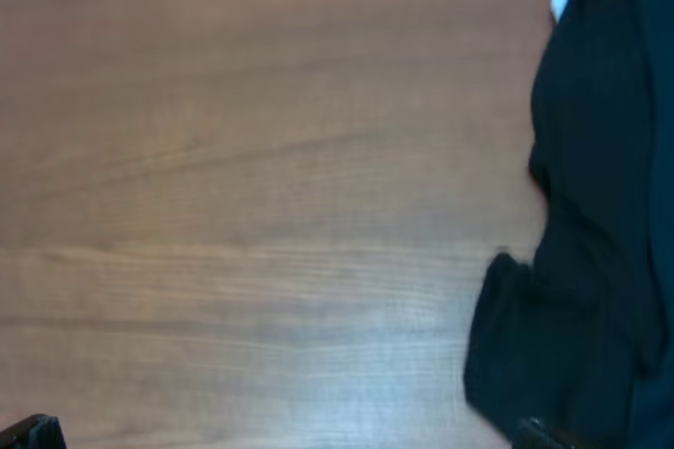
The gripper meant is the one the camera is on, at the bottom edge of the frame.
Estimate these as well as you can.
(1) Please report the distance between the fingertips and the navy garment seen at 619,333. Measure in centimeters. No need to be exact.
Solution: ~32 cm
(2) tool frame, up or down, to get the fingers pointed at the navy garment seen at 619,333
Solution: down
